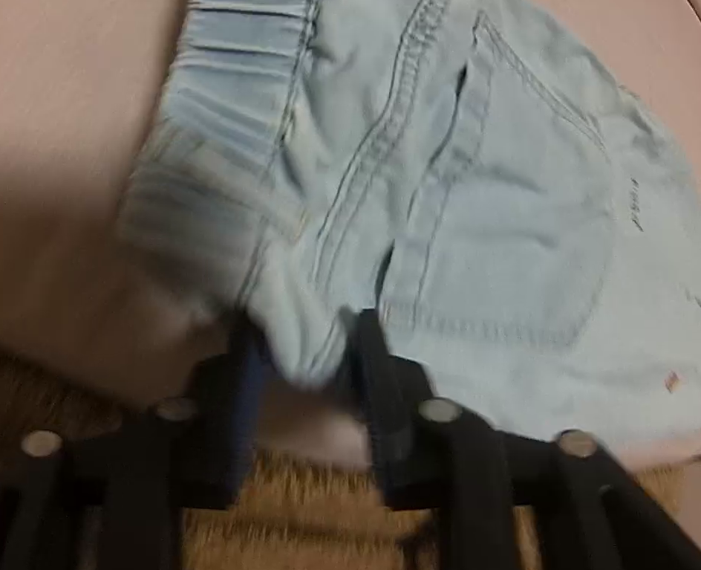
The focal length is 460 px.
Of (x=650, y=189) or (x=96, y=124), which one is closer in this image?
(x=96, y=124)

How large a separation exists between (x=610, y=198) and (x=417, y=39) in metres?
0.143

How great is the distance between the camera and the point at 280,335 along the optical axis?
111 millimetres

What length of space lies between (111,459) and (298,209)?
0.081 meters

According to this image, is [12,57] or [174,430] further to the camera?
[12,57]

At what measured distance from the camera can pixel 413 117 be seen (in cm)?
14.2

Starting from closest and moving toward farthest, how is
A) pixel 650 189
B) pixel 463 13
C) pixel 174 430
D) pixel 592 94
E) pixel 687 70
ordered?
pixel 174 430
pixel 463 13
pixel 592 94
pixel 650 189
pixel 687 70

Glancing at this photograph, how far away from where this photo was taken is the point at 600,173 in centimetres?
20.4

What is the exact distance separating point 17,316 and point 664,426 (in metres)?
0.349

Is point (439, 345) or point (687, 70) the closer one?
point (439, 345)

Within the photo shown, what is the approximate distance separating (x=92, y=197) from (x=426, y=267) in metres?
0.104

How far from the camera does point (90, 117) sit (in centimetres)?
10.6

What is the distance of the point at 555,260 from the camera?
18.3cm

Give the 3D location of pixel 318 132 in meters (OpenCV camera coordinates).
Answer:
(-0.009, -0.044, 0.127)

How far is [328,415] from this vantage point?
0.140m

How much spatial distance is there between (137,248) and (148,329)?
22 millimetres

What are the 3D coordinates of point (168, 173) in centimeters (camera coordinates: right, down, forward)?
(-4.5, -2.7, 10.4)

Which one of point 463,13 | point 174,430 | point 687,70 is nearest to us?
point 174,430

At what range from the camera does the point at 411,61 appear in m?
0.140

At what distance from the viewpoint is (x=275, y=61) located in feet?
0.382

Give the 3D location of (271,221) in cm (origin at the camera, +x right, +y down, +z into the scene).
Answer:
(-2.0, -1.6, 11.4)

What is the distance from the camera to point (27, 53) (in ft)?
0.315

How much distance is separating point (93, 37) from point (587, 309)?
0.229 m
